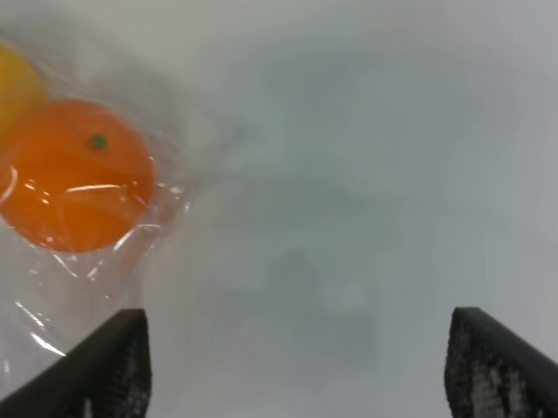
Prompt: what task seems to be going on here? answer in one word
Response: grasping

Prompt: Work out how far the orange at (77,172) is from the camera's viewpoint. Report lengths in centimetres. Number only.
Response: 24.6

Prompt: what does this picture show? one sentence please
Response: a clear plastic bag with a bright orange round fruit and part of a yellowish one sits at the left on a plain pale surface, with dark gripper tips at the bottom corners.

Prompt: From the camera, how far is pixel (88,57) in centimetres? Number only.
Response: 33.8

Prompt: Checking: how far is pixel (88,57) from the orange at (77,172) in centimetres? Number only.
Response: 12.4

